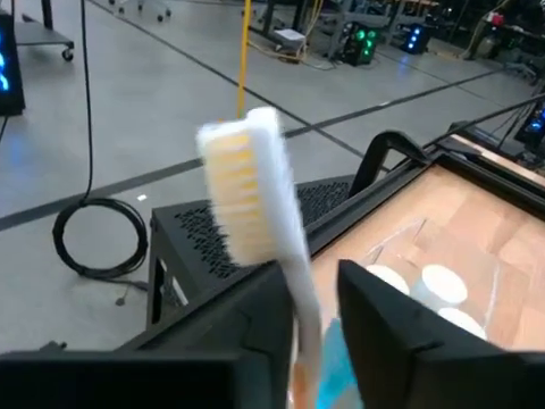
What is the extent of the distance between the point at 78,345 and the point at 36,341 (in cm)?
11.0

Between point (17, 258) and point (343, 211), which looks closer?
point (343, 211)

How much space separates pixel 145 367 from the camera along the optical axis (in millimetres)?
35

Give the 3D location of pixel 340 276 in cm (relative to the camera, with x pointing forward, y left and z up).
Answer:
(9.8, -1.8, -1.9)

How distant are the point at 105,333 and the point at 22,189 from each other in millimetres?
780

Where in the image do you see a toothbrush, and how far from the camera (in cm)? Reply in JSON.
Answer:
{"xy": [258, 216], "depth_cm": 7.9}

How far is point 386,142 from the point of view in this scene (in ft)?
1.61

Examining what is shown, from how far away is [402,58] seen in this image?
17.411 feet

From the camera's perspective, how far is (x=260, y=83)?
10.394 feet

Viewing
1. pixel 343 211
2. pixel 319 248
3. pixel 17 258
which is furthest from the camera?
pixel 17 258

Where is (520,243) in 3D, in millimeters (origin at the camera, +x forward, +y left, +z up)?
(407, -281, -44)

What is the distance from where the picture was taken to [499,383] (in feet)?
0.12

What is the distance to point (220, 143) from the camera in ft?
0.25

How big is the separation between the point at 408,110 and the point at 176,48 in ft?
7.41

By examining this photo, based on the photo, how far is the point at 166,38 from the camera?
3.52m

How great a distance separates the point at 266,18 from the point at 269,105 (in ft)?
6.54

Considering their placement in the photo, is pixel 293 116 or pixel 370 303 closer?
pixel 370 303

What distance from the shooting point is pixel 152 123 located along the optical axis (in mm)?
2187
